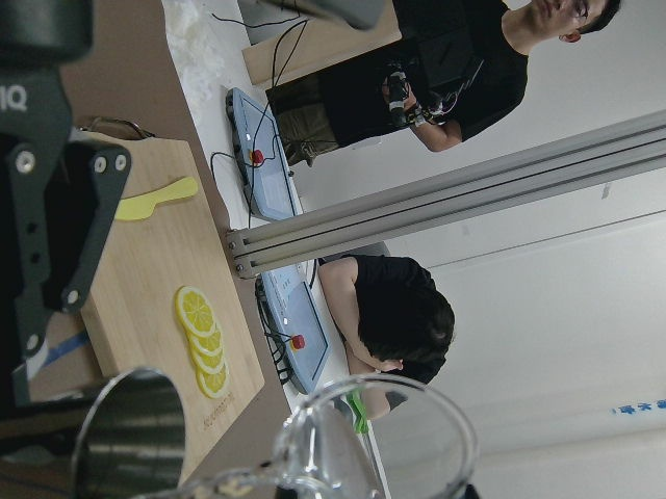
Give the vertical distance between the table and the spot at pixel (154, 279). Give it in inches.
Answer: 0.7 inches
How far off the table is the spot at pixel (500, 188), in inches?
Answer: 14.2 inches
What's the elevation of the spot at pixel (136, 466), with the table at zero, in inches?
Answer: 6.7 inches
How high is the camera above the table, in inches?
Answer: 12.4 inches
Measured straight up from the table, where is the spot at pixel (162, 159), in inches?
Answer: 0.7 inches
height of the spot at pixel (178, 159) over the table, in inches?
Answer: 0.7 inches
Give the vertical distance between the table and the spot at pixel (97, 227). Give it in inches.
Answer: 8.0 inches
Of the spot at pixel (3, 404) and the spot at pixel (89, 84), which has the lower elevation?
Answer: the spot at pixel (89, 84)
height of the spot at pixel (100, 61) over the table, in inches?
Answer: 0.0 inches
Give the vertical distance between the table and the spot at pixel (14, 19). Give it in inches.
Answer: 9.6 inches
